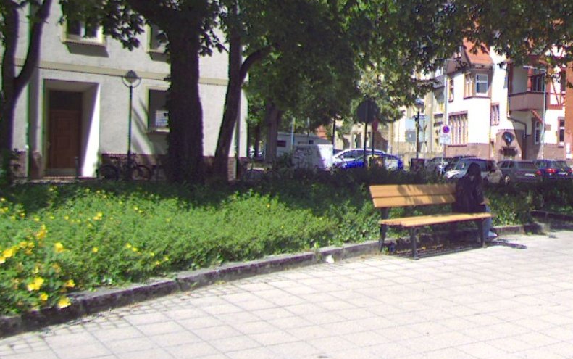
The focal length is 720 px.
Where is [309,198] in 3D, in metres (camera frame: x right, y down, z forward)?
(0.36, 0.27, 10.59)

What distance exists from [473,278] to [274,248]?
219 cm

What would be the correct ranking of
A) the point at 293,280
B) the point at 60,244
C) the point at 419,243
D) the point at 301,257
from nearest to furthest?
the point at 60,244 < the point at 293,280 < the point at 301,257 < the point at 419,243

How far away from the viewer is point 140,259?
6404 mm

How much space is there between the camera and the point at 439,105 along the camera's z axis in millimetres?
68715

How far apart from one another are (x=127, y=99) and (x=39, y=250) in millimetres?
23230

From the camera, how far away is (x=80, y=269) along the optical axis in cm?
618

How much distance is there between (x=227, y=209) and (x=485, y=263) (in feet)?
9.90

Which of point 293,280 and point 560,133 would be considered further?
point 560,133

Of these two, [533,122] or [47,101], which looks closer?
[47,101]

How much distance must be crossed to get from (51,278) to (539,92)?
168 feet

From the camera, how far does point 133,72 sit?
2872cm

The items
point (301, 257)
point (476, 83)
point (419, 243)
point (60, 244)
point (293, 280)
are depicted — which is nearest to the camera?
point (60, 244)

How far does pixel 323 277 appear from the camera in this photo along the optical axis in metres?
7.20

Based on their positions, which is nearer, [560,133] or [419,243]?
[419,243]

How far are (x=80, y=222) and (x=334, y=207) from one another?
11.6 ft

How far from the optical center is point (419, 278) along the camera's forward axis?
23.8 ft

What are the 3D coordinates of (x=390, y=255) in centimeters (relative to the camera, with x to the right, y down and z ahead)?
(126, 88, 861)

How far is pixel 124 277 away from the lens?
21.1 ft

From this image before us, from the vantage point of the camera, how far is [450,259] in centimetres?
838

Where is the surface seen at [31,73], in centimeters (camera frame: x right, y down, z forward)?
(-852, -350, 2677)

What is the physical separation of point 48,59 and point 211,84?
19.8 ft

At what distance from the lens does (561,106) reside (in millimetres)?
52227
